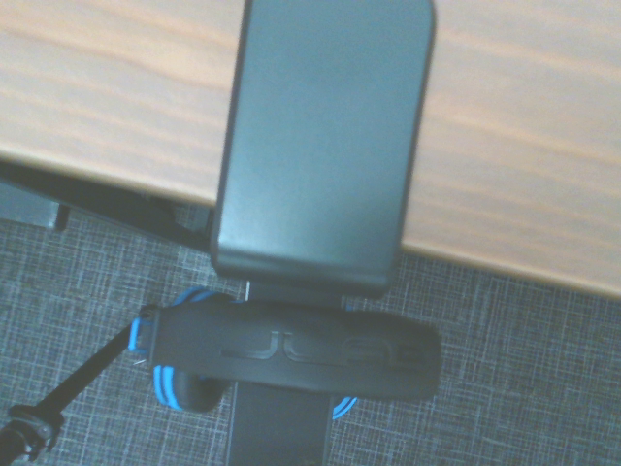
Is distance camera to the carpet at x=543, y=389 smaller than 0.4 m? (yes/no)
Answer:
No.
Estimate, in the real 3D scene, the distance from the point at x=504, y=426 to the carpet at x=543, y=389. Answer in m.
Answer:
0.084 m.
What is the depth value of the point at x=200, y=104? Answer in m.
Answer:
0.132 m.
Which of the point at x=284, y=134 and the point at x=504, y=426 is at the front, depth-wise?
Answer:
The point at x=284, y=134.
